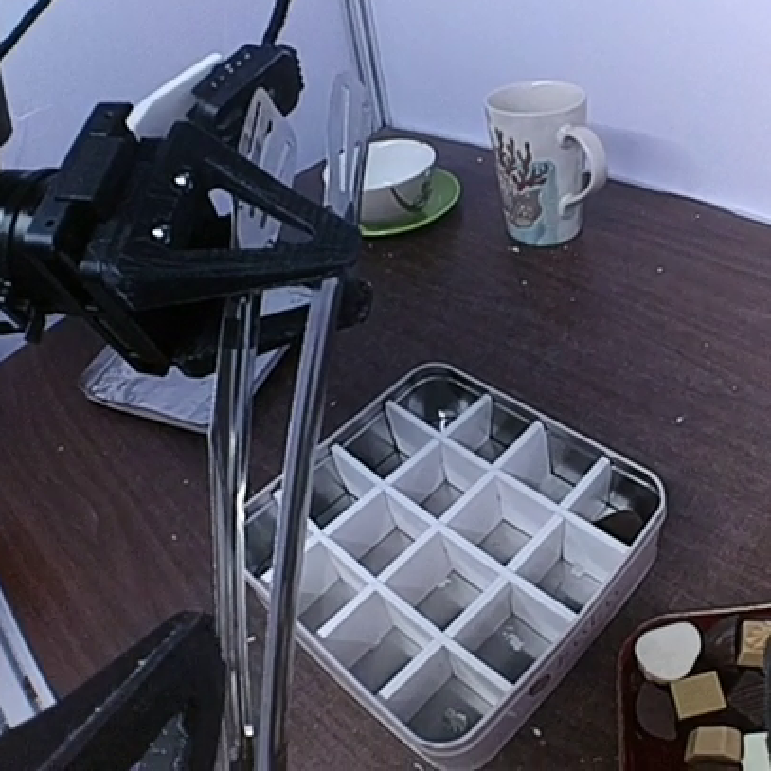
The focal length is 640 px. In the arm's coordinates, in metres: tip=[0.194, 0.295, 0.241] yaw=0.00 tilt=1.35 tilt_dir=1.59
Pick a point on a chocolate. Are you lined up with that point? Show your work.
Chocolate: at (699, 696)
Spot straight below the gripper: below the image
Offset right in the image ≈ 0.077 m
Offset up in the image ≈ 0.056 m
Image right, in the arm's axes = (cos(yaw), sin(yaw)) = (cos(0.00), sin(0.00)) = (1.000, 0.000)
Image up, in the arm's axes = (-sin(yaw), cos(yaw)) = (0.000, 1.000)
Move = offset right * image right + offset up * image up = 0.077 * (1.000, 0.000) + 0.056 * (0.000, 1.000) = (0.077, 0.056) m
Target = tip + move = (0.194, 0.295) + (0.077, 0.056) = (0.271, 0.351) m
Length of the move = sqrt(0.077^2 + 0.056^2) = 0.095 m
Lined up (within 0.02 m)? 0.095 >= 0.02, so no
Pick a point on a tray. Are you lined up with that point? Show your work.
Tray: at (440, 529)
Spot straight below the gripper: below the image
Offset right in the image ≈ -0.044 m
Offset up in the image ≈ 0.148 m
Image right, in the arm's axes = (cos(yaw), sin(yaw)) = (cos(0.00), sin(0.00)) = (1.000, 0.000)
Image up, in the arm's axes = (-sin(yaw), cos(yaw)) = (0.000, 1.000)
Move = offset right * image right + offset up * image up = -0.044 * (1.000, 0.000) + 0.148 * (0.000, 1.000) = (-0.044, 0.148) m
Target = tip + move = (0.194, 0.295) + (-0.044, 0.148) = (0.150, 0.443) m
Length of the move = sqrt((-0.044)^2 + 0.148^2) = 0.154 m
Lined up (within 0.02 m)? 0.154 >= 0.02, so no
